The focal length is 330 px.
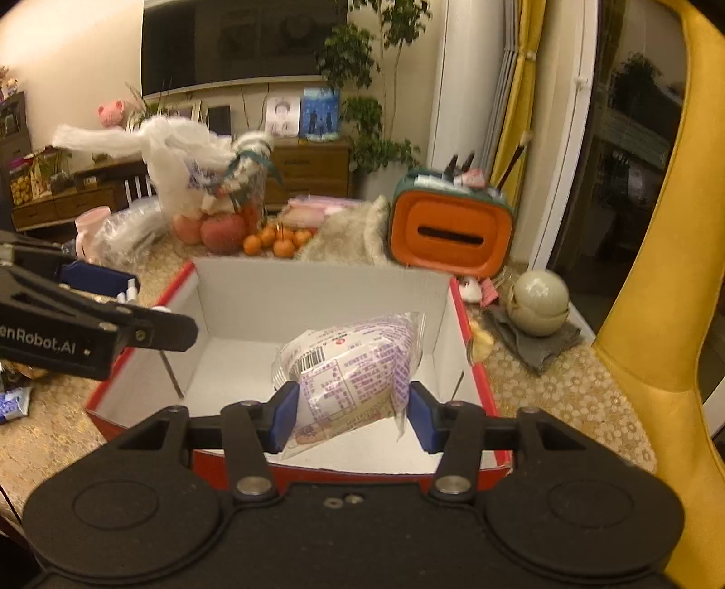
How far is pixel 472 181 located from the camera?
1.612 ft

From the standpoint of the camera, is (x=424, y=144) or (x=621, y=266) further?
(x=621, y=266)

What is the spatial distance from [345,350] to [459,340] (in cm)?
16.7

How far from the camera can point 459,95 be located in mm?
1262

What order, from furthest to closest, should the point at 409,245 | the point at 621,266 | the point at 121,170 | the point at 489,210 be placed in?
the point at 621,266 → the point at 121,170 → the point at 409,245 → the point at 489,210

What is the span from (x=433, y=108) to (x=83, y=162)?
227.3 cm

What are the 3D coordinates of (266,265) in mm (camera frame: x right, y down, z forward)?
(-90, -44, 333)

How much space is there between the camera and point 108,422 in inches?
6.57

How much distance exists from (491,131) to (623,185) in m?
1.142

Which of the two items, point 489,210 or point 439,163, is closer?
point 489,210

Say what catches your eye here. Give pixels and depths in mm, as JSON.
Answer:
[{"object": "counter", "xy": [566, 385], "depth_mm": 356}, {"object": "red box", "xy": [463, 323], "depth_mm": 276}, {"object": "snack packet", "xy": [354, 366], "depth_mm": 132}]

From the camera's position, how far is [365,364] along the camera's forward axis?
0.132 m

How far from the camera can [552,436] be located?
7.6 centimetres

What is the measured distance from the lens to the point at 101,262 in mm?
488

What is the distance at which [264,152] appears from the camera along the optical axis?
0.535 metres

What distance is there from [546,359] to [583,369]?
0.065m

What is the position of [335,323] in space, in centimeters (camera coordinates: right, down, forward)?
(-2.1, 1.6, 37.1)

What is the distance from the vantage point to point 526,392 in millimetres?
347
